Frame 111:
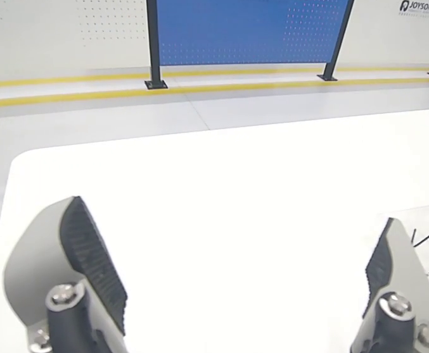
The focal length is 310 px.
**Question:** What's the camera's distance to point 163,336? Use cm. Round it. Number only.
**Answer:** 25

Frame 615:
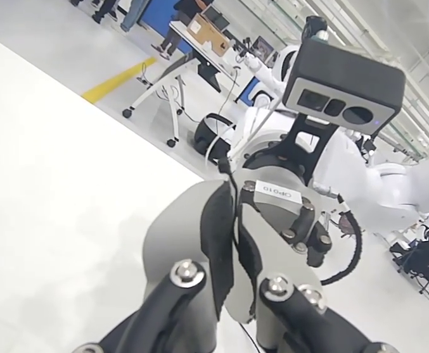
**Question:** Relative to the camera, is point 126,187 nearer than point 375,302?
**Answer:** Yep.

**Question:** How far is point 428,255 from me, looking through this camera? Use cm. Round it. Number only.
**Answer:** 422

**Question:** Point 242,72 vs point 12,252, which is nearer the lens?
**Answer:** point 12,252

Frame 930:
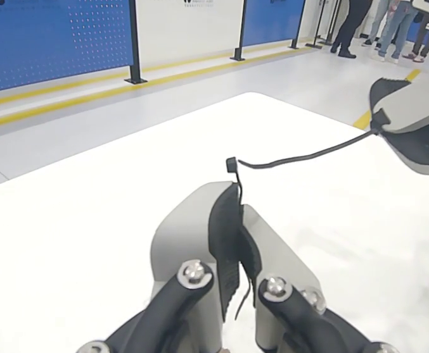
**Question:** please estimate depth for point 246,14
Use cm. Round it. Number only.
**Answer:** 337

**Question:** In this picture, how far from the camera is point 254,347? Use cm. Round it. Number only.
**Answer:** 24

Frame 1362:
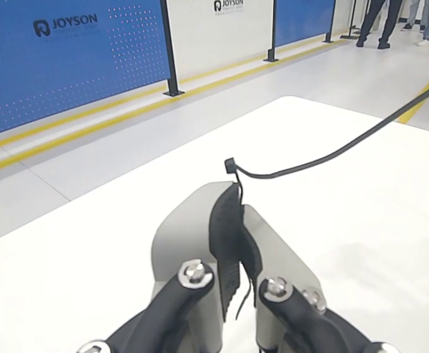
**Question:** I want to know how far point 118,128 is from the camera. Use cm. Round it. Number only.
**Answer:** 217

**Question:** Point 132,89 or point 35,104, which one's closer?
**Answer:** point 35,104

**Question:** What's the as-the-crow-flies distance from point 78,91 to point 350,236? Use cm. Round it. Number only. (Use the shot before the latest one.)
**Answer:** 237

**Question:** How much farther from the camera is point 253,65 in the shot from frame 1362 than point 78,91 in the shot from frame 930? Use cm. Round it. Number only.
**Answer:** 101

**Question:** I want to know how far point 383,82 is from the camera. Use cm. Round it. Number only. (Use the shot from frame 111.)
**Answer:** 273

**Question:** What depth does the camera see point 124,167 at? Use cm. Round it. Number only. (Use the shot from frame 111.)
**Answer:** 45

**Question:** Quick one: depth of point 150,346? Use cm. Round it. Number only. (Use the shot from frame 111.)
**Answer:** 24

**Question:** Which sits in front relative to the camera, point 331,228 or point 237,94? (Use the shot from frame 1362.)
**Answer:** point 331,228

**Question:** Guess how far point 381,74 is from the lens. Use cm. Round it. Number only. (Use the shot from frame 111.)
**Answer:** 286

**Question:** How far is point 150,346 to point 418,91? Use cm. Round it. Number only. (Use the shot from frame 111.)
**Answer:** 317

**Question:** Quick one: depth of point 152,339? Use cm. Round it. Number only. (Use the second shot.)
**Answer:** 7

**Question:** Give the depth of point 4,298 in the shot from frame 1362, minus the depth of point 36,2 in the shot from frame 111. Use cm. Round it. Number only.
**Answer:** -136

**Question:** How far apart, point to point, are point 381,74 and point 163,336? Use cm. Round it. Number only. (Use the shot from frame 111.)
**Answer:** 327

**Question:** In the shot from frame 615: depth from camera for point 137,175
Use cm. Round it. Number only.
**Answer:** 54

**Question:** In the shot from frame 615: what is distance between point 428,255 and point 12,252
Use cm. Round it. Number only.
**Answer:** 532

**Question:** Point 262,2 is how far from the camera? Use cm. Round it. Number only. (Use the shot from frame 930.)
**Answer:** 350

